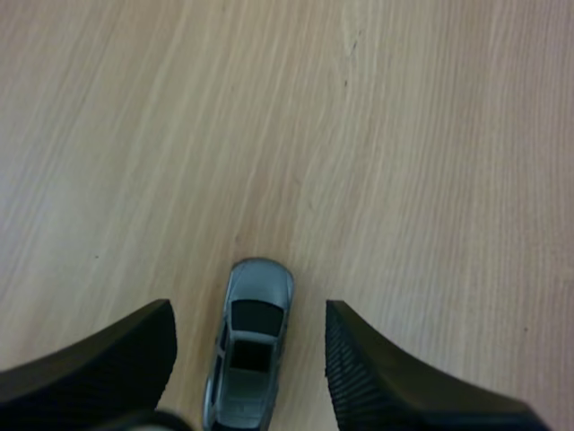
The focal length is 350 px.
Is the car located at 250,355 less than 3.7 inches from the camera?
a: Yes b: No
b
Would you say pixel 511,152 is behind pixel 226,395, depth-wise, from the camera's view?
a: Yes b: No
a
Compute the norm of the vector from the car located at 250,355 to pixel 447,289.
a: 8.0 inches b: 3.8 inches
b
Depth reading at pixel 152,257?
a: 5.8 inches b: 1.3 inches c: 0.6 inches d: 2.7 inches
a
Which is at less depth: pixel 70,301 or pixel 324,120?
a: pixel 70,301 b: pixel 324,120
a
